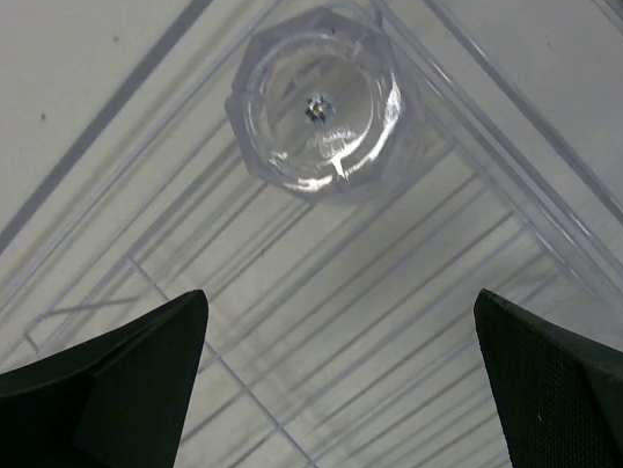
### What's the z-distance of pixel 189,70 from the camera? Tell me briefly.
Its depth is about 28.5 cm.

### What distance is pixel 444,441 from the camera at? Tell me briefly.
Looks like 27.9 cm.

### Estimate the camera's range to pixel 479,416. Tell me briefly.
Roughly 27.0 cm.

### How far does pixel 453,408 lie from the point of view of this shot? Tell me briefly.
The camera is 27.4 cm from pixel 453,408.

